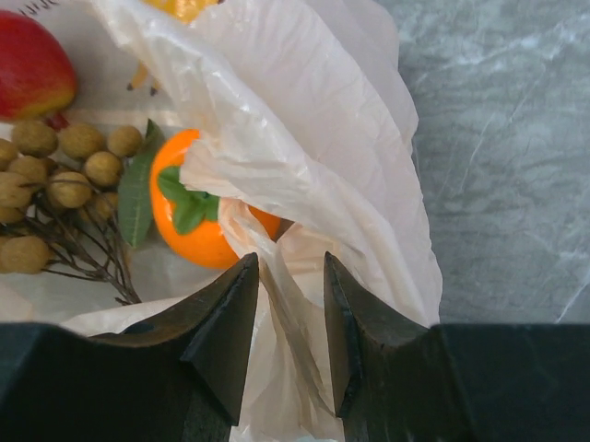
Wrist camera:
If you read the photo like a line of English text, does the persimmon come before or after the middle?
before
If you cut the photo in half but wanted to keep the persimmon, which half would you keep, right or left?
left
